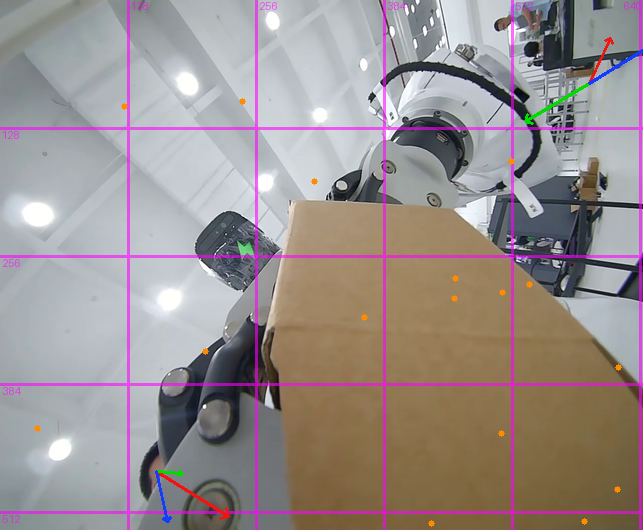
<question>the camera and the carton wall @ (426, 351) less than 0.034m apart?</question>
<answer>nope</answer>
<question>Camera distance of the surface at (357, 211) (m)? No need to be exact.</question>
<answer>0.1</answer>
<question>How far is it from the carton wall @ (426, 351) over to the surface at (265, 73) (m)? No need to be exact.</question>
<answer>4.5</answer>
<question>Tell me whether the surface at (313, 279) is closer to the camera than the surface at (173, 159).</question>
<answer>yep</answer>
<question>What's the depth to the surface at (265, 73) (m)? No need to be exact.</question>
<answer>3.6</answer>
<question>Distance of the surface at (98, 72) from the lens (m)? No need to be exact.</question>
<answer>2.4</answer>
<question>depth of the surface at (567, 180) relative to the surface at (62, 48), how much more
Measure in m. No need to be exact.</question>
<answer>1.0</answer>
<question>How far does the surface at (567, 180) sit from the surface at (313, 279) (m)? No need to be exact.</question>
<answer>4.9</answer>
